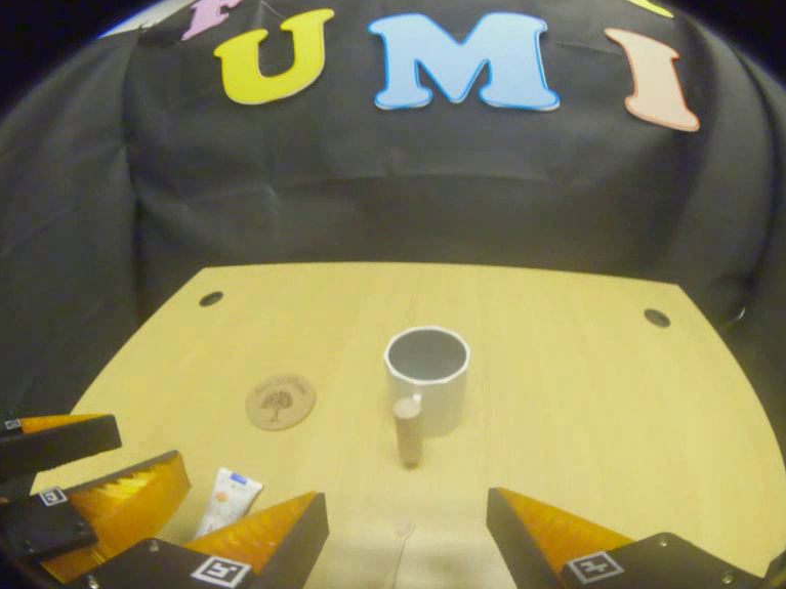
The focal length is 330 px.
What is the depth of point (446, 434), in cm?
33.3
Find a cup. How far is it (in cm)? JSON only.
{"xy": [429, 353], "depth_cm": 34.7}
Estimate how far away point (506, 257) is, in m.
0.67
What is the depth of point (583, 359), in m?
0.42
